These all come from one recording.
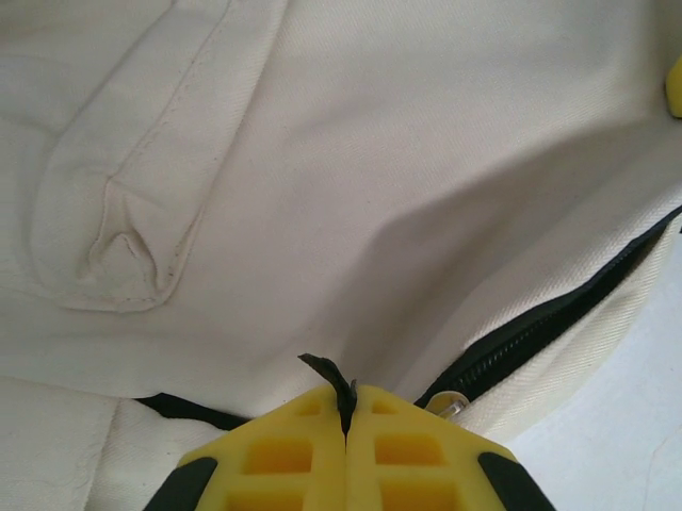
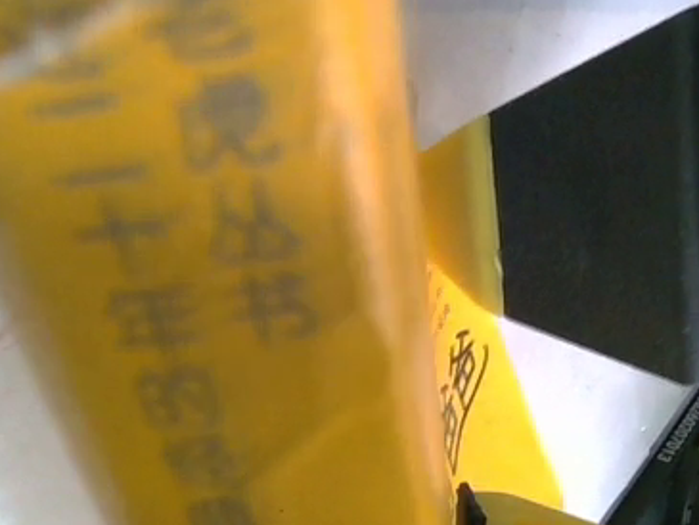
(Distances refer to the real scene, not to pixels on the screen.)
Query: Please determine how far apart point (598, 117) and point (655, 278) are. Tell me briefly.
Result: Estimated: 2.7 centimeters.
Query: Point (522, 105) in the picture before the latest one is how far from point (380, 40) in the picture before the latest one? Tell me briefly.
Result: I'd say 5.7 centimeters.
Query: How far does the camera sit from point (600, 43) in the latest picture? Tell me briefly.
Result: About 23.7 centimeters.
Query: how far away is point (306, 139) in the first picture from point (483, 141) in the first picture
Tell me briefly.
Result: approx 6.3 centimeters
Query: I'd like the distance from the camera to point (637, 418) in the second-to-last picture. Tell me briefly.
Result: 17.3 centimeters from the camera.
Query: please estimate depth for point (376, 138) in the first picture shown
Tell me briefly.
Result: Somewhere near 14.4 centimeters.
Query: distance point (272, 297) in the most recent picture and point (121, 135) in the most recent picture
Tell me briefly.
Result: About 1.3 centimeters, straight-line.
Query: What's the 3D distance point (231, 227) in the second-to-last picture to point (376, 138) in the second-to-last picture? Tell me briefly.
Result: Somewhere around 5.8 centimeters.
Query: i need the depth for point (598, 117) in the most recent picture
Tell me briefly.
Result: Around 11.6 centimeters.
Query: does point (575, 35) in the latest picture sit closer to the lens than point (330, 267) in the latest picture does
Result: No
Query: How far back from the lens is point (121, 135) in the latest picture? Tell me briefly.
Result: Estimated at 4.4 centimeters.
